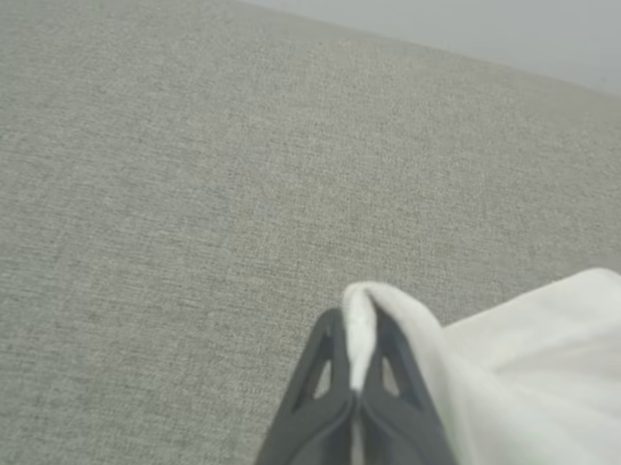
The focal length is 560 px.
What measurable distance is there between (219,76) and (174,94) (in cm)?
3.3

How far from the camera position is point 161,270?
0.676 feet

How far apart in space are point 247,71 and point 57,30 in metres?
0.107

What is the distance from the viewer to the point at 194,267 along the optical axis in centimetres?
20.9

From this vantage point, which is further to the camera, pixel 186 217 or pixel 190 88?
pixel 190 88

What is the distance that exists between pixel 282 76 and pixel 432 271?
0.537ft

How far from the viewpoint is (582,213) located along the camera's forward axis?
0.268 metres

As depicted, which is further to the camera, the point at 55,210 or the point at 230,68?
the point at 230,68

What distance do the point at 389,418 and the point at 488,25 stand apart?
60.6 cm

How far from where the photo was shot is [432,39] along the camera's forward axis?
2.012 feet

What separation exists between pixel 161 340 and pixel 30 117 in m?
0.139

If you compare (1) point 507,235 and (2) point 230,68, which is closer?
(1) point 507,235

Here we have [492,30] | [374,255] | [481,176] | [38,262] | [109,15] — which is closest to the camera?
[38,262]

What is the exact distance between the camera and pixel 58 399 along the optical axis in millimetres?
167

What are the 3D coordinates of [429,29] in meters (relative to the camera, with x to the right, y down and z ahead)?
(0.131, -0.220, 0.609)

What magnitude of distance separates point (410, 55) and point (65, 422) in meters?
0.324

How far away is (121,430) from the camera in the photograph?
6.41 inches

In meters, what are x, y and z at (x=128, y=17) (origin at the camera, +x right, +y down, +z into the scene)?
(-0.109, -0.131, 0.367)

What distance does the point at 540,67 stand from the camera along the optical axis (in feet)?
2.012

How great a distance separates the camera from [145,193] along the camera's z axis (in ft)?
0.772

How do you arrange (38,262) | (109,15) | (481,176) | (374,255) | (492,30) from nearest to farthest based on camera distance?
1. (38,262)
2. (374,255)
3. (481,176)
4. (109,15)
5. (492,30)

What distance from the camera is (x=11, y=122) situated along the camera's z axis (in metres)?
0.260

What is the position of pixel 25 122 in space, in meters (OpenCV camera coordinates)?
(-0.122, -0.047, 0.262)
